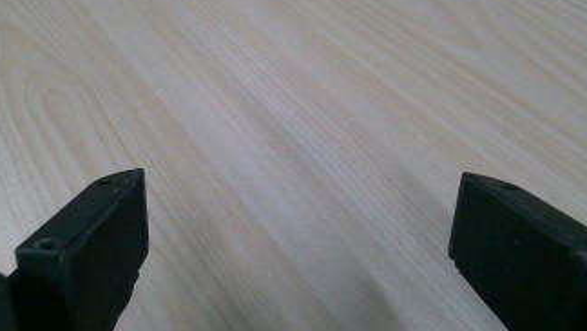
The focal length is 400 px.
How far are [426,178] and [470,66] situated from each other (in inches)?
2.54

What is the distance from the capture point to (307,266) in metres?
0.132

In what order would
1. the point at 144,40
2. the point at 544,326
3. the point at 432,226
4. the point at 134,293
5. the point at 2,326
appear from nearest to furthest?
the point at 2,326 → the point at 544,326 → the point at 134,293 → the point at 432,226 → the point at 144,40

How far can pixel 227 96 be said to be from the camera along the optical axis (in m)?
0.163

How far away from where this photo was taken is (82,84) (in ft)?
0.527

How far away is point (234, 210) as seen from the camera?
13.9 centimetres

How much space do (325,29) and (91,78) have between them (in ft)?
0.354

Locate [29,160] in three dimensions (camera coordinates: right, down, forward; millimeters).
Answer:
(-101, -2, 142)

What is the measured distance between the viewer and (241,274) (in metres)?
0.129

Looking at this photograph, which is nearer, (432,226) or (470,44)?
(432,226)

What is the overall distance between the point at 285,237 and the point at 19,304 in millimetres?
87

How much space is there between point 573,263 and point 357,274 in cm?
7.3

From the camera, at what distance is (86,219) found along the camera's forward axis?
0.221 ft

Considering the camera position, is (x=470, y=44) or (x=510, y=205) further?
(x=470, y=44)

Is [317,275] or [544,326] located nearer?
[544,326]

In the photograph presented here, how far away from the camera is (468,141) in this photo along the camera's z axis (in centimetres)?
16.2

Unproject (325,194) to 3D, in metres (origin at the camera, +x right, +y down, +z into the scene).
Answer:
(0.011, 0.011, 0.146)

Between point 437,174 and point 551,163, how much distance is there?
46 millimetres

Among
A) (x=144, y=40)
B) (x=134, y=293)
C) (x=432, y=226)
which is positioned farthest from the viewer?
(x=144, y=40)

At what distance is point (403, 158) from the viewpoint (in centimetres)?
15.6

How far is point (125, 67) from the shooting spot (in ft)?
0.547

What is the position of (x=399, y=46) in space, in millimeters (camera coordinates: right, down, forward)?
(48, -55, 185)

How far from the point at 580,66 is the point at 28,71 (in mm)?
246
